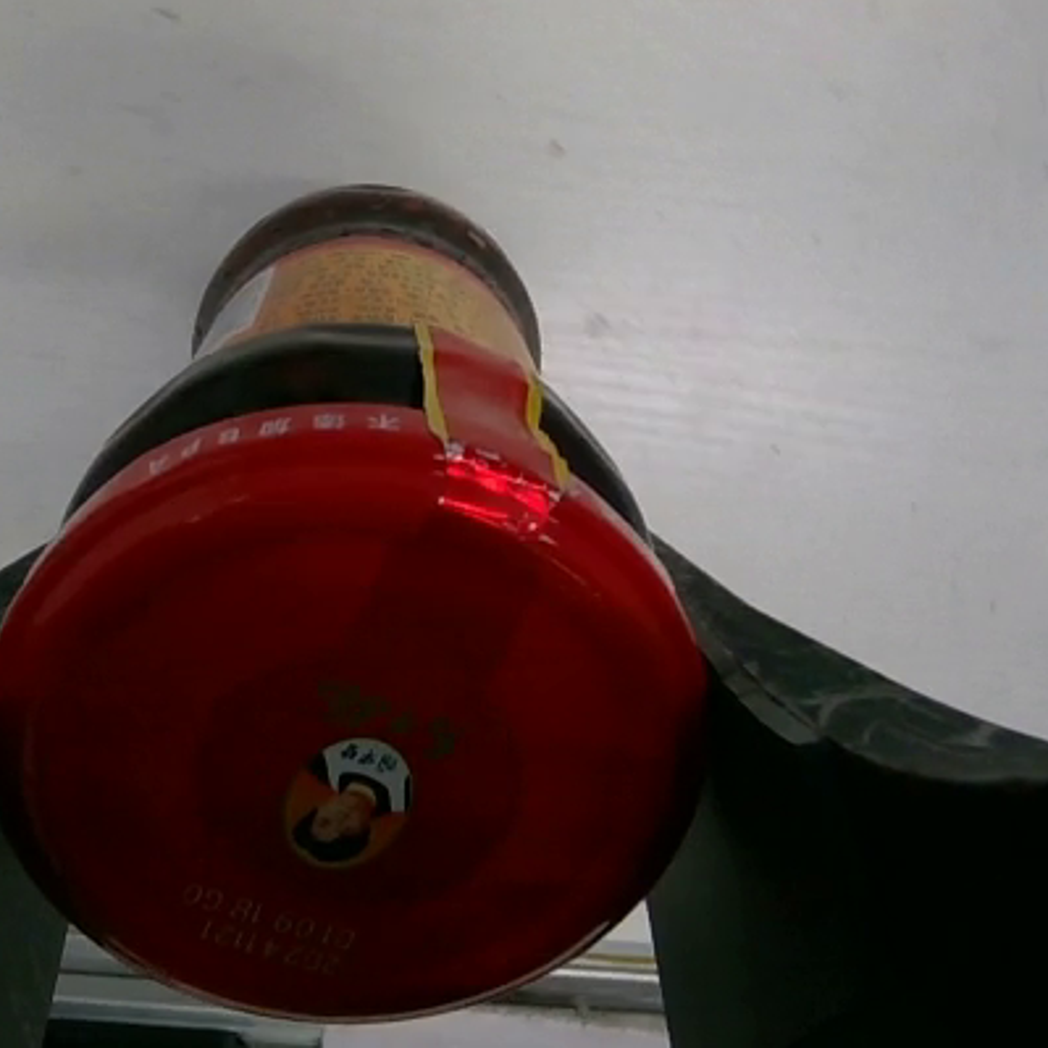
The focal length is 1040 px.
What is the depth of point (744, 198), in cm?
25.1
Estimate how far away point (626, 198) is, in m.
0.25
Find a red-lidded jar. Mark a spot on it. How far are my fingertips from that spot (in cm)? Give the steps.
Where the fingertips would meet: pixel (366, 543), depth ≈ 14.9 cm
Red-lidded jar: pixel (345, 681), depth ≈ 8.8 cm
Forward = object depth - fingertip depth = 8.8 - 14.9 = -6.1 cm
Right of the fingertips ≈ 0.0 cm
Down from the fingertips ≈ 0.5 cm
Distance = √(forward² + right² + down²) = √((-6.1)² + 0.0² + 0.5²) = 6.1 cm
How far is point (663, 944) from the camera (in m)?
0.11
